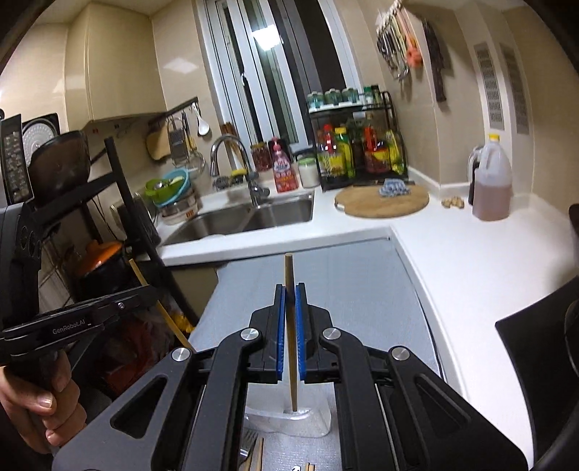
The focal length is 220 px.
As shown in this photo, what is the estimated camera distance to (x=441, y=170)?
1.871 ft

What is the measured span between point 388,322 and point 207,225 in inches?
38.55

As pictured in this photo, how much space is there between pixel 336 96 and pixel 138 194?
3.646 feet

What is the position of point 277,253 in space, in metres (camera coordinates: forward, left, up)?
(0.665, 0.035, -0.049)

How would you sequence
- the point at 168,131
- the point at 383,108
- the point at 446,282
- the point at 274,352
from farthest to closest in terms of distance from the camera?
1. the point at 168,131
2. the point at 383,108
3. the point at 446,282
4. the point at 274,352

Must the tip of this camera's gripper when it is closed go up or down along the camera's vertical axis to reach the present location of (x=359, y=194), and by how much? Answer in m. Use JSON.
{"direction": "up", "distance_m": 0.195}

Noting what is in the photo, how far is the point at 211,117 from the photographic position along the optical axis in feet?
3.345

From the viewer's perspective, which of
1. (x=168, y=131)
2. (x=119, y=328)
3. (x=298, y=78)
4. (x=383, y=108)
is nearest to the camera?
(x=119, y=328)

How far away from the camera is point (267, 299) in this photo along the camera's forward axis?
50.3 cm

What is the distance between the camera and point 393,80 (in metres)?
0.691

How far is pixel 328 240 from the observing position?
62.2 cm

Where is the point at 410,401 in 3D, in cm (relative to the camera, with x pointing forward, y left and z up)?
(4.4, -3.5, -4.8)

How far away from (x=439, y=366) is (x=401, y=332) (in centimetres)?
10.0

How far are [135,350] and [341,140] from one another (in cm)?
118.7

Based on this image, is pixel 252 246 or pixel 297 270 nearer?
pixel 297 270

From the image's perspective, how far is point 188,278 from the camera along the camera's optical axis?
78.4 centimetres

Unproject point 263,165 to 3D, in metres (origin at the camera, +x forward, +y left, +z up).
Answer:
(1.119, 0.136, 0.374)

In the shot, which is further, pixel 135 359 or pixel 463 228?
pixel 135 359

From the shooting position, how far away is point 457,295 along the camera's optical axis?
299 millimetres

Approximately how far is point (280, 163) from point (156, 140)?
78.9cm

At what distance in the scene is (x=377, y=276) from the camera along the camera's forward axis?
1.550 ft

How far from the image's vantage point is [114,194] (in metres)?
0.854

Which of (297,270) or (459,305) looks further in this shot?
(297,270)

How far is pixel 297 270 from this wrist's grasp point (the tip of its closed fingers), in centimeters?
44.9

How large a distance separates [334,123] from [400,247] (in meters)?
0.705

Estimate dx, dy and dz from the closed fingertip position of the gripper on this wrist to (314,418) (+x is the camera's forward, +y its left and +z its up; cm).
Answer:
(10.5, -3.5, -21.9)

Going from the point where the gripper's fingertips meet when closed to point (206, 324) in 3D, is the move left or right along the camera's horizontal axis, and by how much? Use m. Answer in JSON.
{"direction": "left", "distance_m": 0.195}
